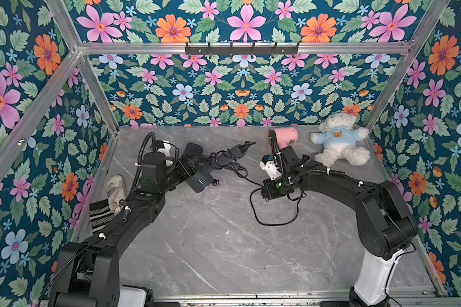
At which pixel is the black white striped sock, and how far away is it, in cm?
(96, 208), 96.2 cm
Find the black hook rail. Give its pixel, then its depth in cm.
(209, 50), 93.4 cm
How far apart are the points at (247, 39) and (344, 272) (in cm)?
84.1
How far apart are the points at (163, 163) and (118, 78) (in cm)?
56.7
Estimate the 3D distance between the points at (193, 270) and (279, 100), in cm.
75.5
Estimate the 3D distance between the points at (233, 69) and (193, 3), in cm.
27.8
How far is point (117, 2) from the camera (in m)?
0.839
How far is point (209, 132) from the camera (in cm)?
121.6
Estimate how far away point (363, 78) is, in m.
1.069
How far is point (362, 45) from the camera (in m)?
0.959
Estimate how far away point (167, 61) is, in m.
1.007
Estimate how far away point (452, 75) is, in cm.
80.5
